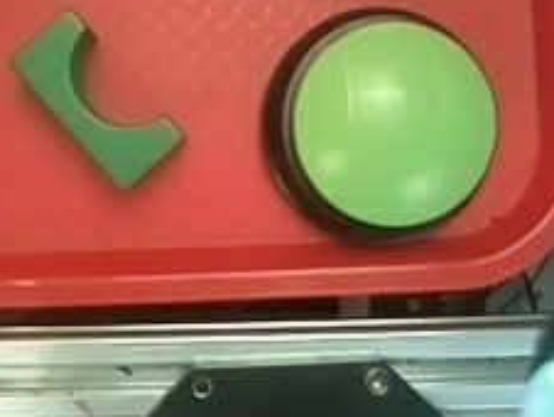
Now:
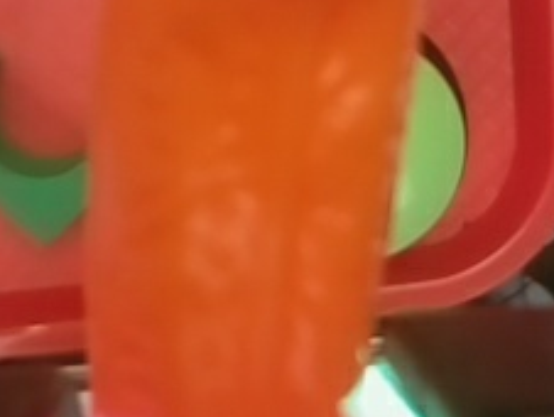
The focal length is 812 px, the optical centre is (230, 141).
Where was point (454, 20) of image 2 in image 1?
[485, 38]
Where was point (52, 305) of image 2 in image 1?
[117, 261]
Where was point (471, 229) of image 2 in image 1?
[500, 221]
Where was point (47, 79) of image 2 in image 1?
[135, 60]
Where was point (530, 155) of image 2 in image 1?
[552, 154]
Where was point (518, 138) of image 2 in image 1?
[541, 141]
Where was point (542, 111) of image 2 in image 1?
out of view
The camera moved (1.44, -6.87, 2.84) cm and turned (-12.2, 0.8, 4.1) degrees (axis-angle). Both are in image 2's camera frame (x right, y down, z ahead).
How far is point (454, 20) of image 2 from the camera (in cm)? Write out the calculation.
Match in image 1: (485, 38)
Lens distortion: small
Corrected for the turn = (485, 38) rotated by (12.2, -0.8, -4.1) degrees = (471, -163)
Disparity in y = -163 - 20 = -183 px
Pixels from centre = -163 - 141 = -304 px
Depth = (focal length * move down - pixels from centre * move ahead) / disparity = (812 * (-6.87) - (-304) * 2.84) / (-183) = (-5578.44 - (-863.36)) / (-183) = -4715.08 / (-183) = 25.8 cm
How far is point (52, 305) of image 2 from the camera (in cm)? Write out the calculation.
Match in image 1: (117, 261)
Lens distortion: small
Corrected for the turn = (117, 261) rotated by (12.2, -0.8, -4.1) degrees = (109, 95)
Disparity in y = 95 - 305 = -210 px
Pixels from centre = 95 - 141 = -46 px
Depth = (focal length * move down - pixels from centre * move ahead) / disparity = (812 * (-6.87) - (-46) * 2.84) / (-210) = (-5578.44 - (-130.64)) / (-210) = -5447.8 / (-210) = 25.9 cm
